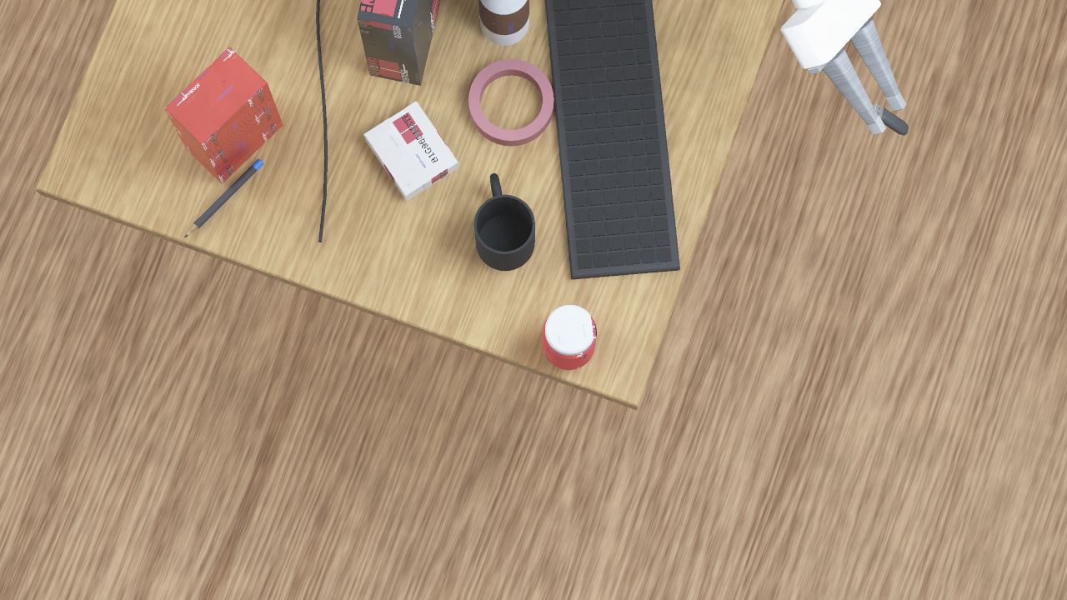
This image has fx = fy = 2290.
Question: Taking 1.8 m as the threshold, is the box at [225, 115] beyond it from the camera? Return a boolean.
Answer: True

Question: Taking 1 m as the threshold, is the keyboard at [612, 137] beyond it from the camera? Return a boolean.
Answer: True

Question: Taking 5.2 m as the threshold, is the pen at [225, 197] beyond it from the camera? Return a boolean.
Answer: False

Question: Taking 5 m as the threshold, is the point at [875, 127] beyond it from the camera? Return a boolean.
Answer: False

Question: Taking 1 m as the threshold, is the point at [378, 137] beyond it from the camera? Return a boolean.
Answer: True

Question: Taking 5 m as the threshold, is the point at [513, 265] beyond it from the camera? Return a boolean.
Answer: False

